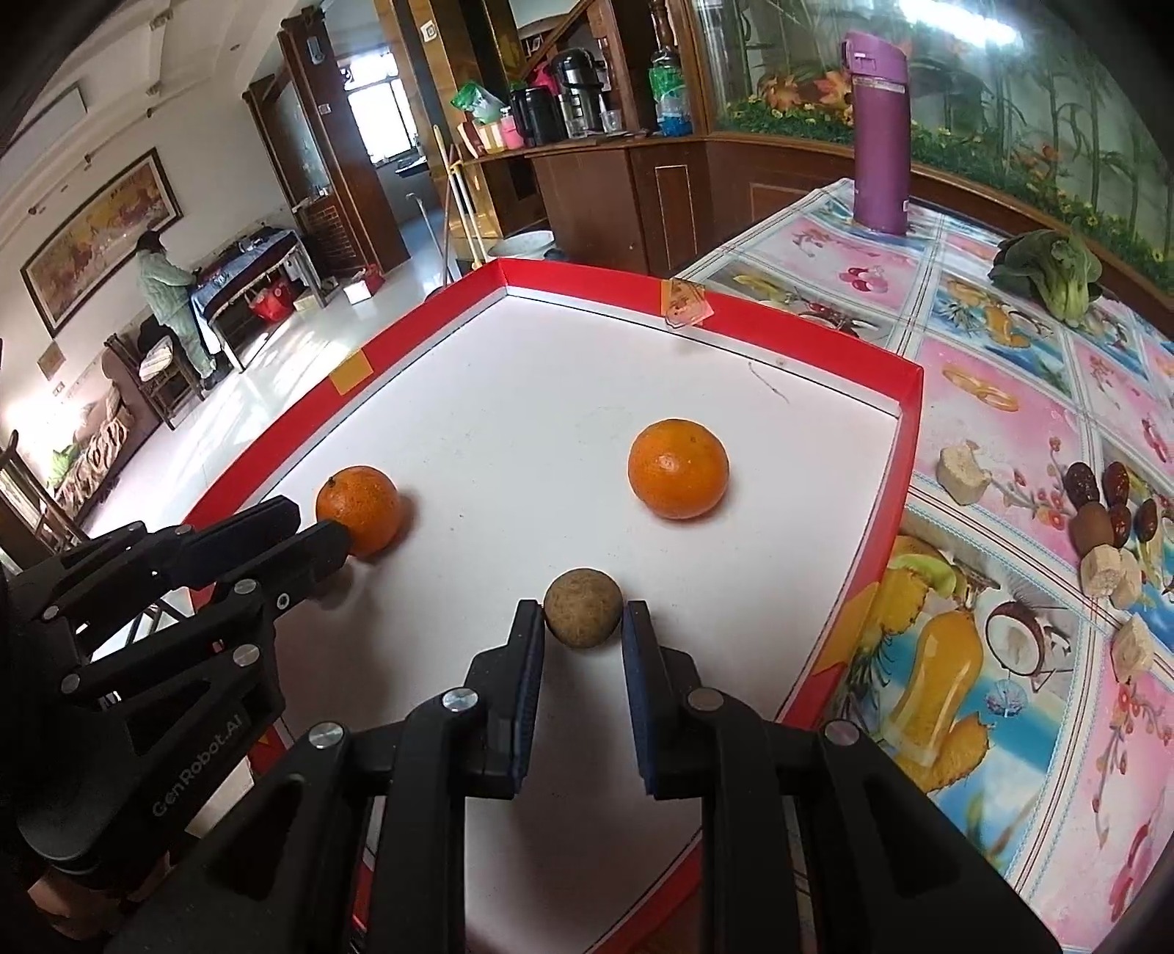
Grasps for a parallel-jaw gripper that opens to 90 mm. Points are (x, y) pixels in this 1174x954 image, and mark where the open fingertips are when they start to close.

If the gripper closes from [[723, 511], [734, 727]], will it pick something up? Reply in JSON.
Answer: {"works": false, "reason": "finger_hits_object"}

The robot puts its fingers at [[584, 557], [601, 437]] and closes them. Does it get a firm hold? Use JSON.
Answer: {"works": false, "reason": "misses"}

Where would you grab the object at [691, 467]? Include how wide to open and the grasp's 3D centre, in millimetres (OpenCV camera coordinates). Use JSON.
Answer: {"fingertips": [[588, 504], [765, 493]], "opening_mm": 62, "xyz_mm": [33, 1, 151]}

